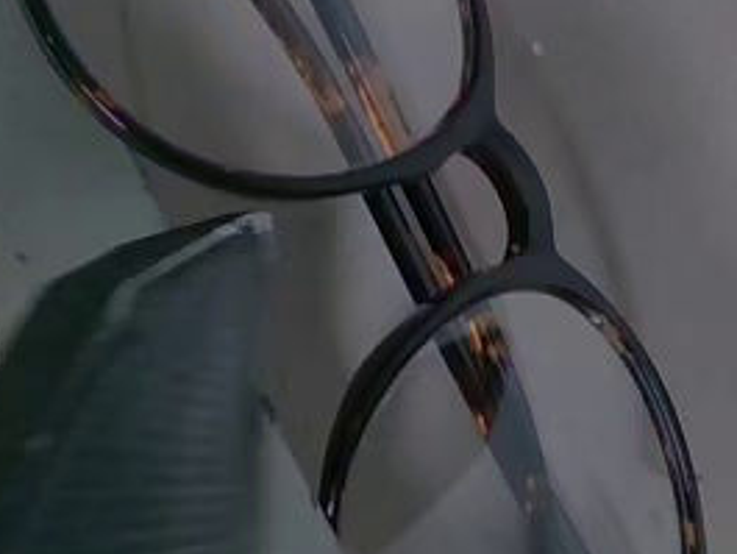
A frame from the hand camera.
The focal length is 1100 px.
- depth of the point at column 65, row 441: 67 millimetres
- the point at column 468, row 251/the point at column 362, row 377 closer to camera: the point at column 362, row 377
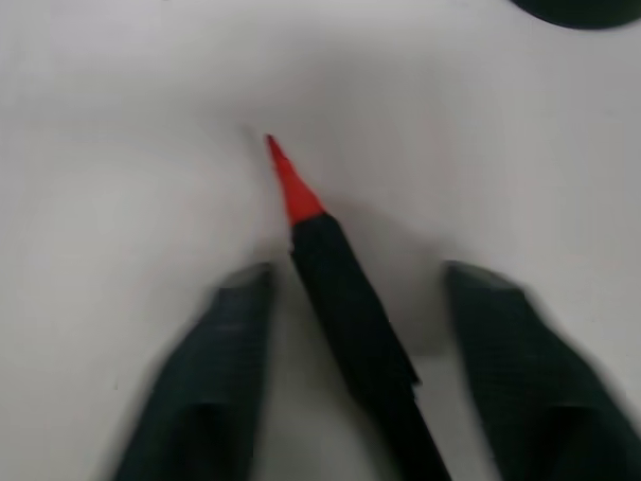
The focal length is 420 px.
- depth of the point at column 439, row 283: 99 millimetres
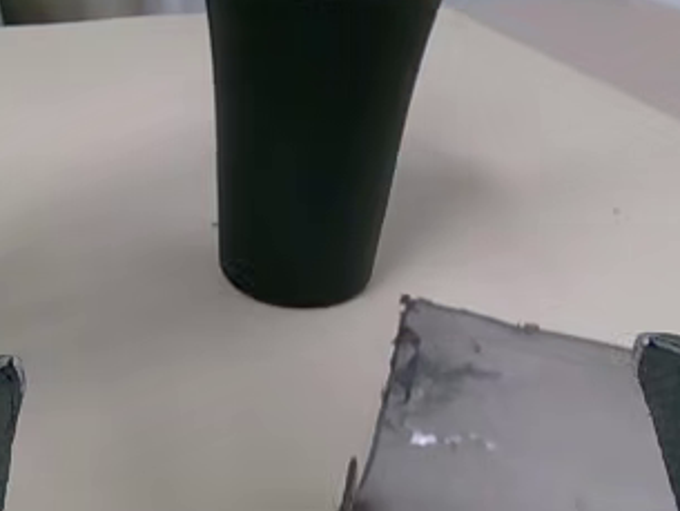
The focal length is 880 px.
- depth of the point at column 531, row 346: 255 millimetres
